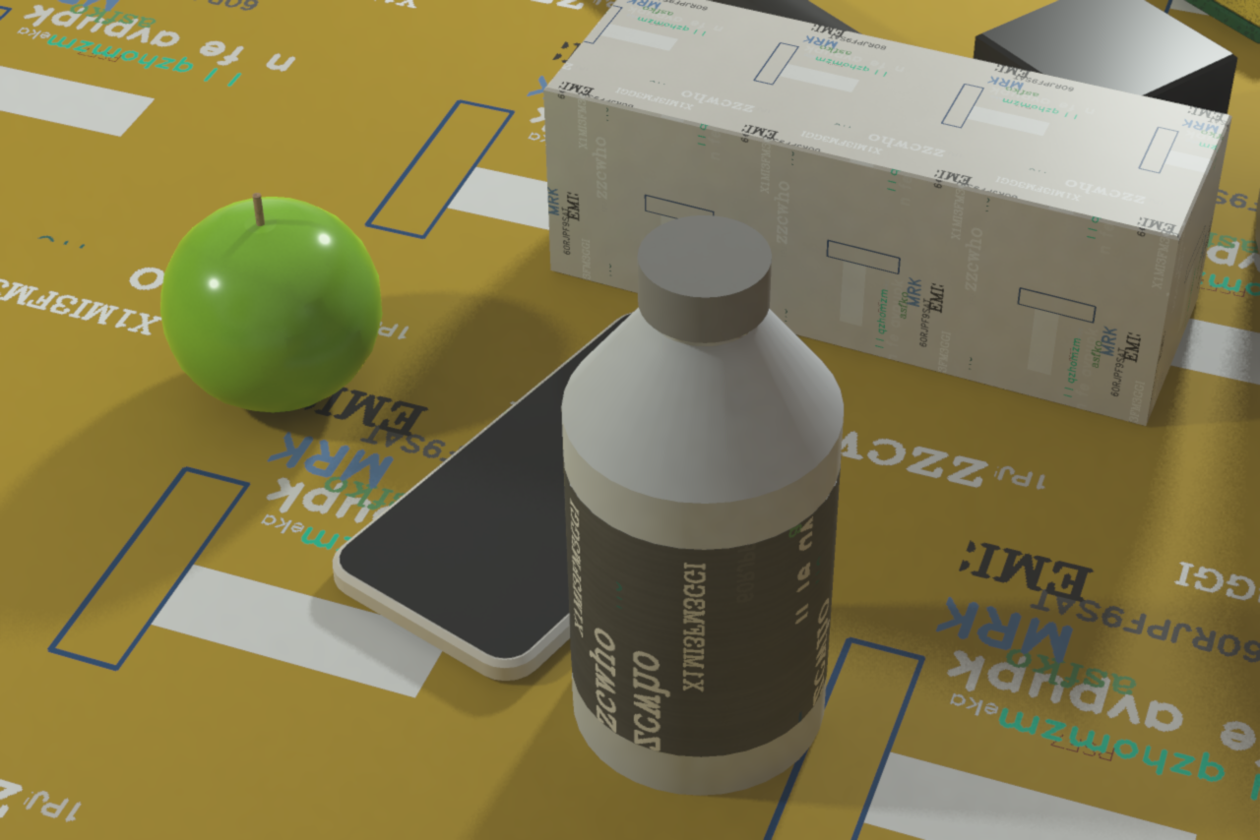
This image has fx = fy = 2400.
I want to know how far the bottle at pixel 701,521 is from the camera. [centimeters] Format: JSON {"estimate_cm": 54.5}
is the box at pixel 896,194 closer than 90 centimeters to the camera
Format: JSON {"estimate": true}
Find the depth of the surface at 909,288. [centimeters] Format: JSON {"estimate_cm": 71.5}
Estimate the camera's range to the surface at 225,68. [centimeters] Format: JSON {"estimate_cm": 86.1}
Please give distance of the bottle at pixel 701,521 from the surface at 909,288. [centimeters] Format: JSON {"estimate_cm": 19.3}
